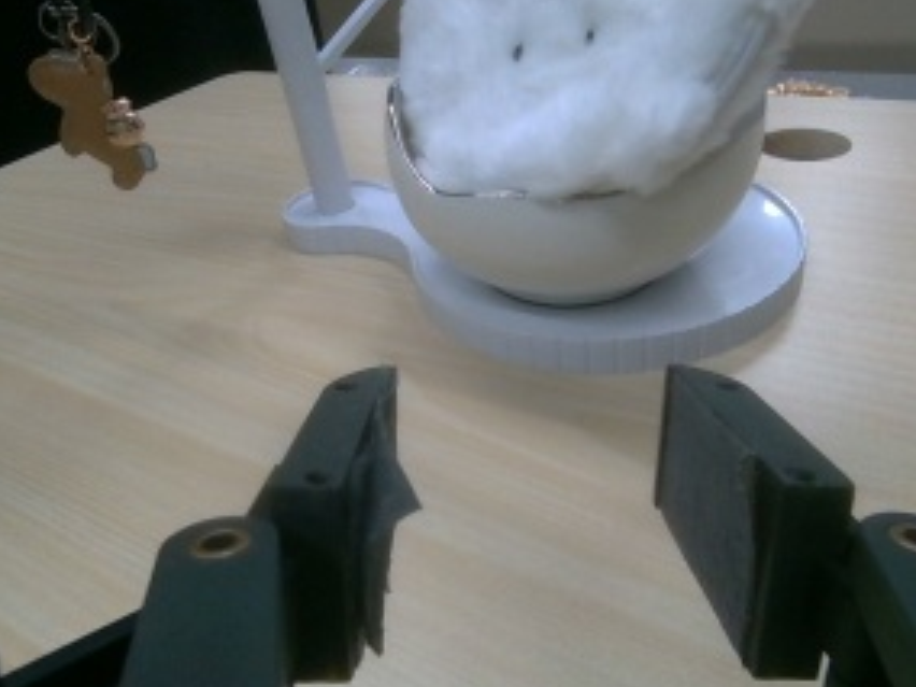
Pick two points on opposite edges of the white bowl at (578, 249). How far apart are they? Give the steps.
Real span ≈ 11.5 cm
Opposite edges: (395, 189), (729, 213)
Apparent span = √((729 − 395)² + (213 − 189)²) = 335 px
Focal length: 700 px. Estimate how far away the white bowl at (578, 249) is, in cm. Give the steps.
Distance from the camera = focal length × real span / apparent span = 700 × 11.5 / 335 = 24.0 cm
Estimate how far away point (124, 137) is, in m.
0.285
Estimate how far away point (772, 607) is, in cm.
7.4
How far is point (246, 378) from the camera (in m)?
0.279
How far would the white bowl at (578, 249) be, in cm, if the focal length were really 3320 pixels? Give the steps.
Distance from the camera = focal length × real span / apparent span = 3320 × 11.5 / 335 = 114.0 cm
